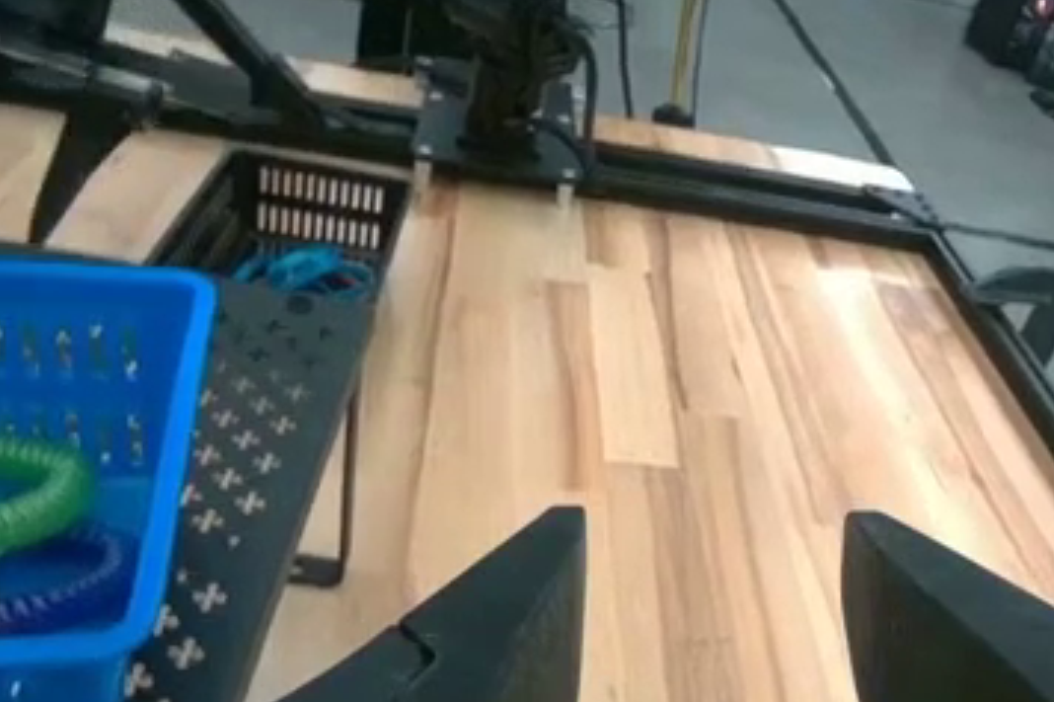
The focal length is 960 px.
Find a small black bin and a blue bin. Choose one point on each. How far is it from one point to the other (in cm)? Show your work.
Small black bin: at (273, 205), depth ≈ 60.9 cm
Blue bin: at (4, 345), depth ≈ 22.4 cm
Difference across the image ≈ 13.2 cm
Depth difference = 60.9 - 22.4 = 38.5 cm
Total distance = √(difference across the image² + depth difference²) = √(13.2² + 38.5²) = 40.7 cm
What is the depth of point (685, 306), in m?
0.660
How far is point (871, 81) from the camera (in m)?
4.320
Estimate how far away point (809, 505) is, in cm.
52.0
